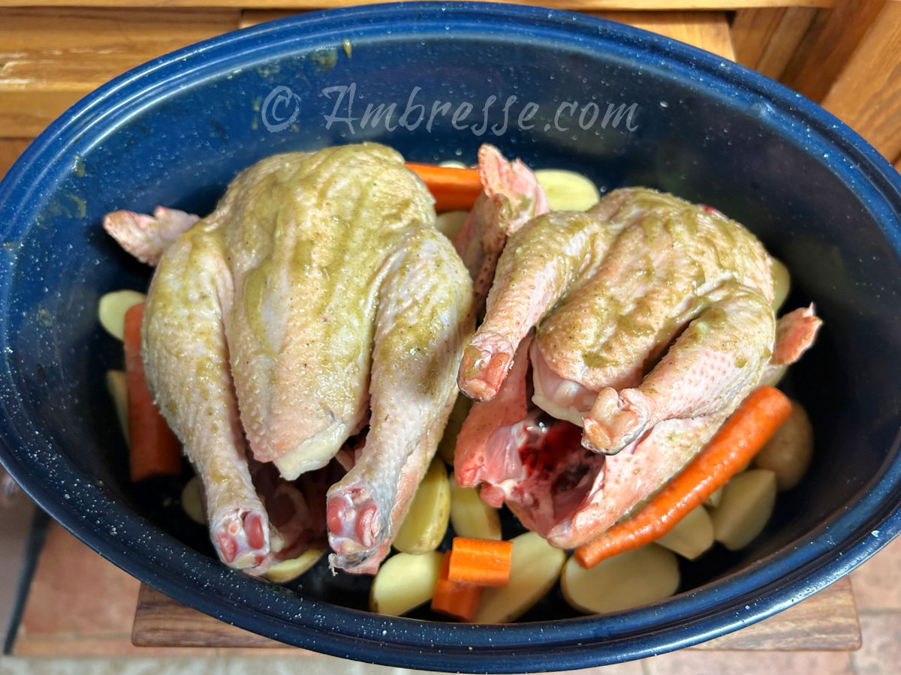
[request] Which has the bigger maximum extent, the potato slice near (621, 580) or the carrot near (695, 476)?
[reply] The carrot.
[request] Measure the width of the raw whole chicken near (306, 348) from the image.
[reply] 188 millimetres.
[request] Wider than 42 millimetres? I mean the carrot near (695, 476). True or false?
[reply] False.
[request] Which one's further back, the raw whole chicken near (306, 348) or the potato slice near (621, 580)?
[reply] The potato slice.
